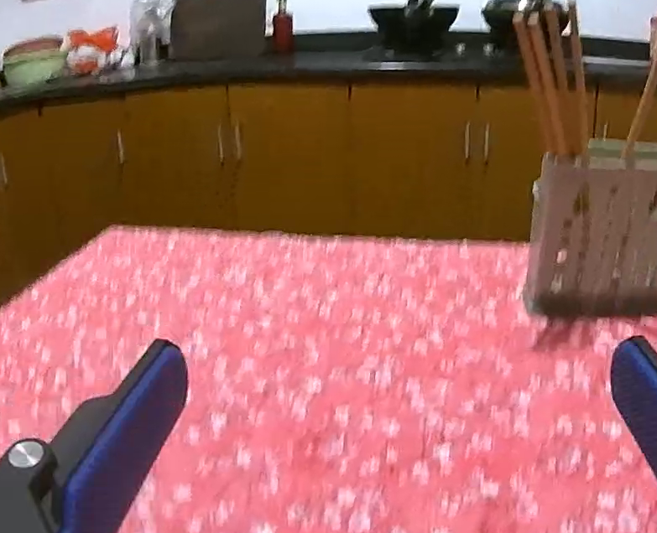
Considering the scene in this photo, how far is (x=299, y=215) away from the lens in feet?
5.390

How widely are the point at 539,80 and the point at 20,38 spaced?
8.696 feet

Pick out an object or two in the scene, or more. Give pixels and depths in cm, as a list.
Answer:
- red flowered cloth [362,478]: 28.0 cm
- pale slotted utensil holder [609,235]: 37.6 cm
- dark counter [236,70]: 148.2 cm

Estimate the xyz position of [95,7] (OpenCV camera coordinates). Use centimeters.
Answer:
(-111.4, -112.6, 197.4)

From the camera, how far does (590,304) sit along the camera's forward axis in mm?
409

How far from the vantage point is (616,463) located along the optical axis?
0.855 feet

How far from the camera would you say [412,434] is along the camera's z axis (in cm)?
31.1

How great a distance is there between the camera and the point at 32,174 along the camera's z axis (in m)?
1.613

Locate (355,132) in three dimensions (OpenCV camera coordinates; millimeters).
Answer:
(76, -397, 1498)

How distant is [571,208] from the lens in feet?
1.218

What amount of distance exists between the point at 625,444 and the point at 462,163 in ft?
4.298

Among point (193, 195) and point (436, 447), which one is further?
point (193, 195)

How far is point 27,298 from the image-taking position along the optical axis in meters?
0.474

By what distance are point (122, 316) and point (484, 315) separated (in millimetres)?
326

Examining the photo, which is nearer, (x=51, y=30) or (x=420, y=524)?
(x=420, y=524)

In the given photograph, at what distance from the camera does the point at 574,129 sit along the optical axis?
34.1 cm

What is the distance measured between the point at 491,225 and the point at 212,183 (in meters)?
0.904

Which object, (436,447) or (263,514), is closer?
(263,514)
